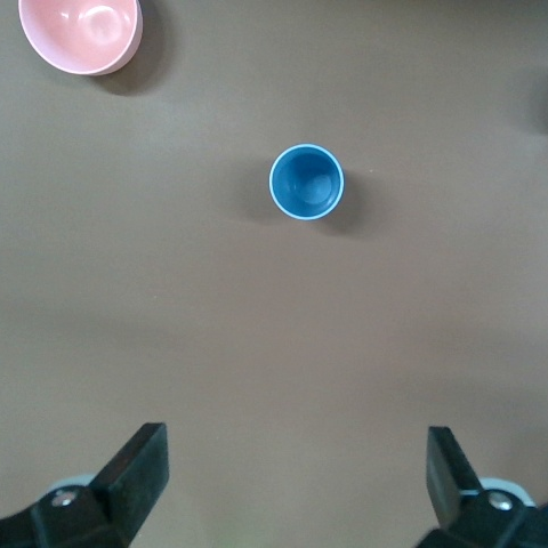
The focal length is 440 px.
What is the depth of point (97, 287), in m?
0.61
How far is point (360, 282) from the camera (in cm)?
59.1
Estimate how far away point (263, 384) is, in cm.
62.1
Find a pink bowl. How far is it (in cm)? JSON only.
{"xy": [82, 37], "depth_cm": 53.9}
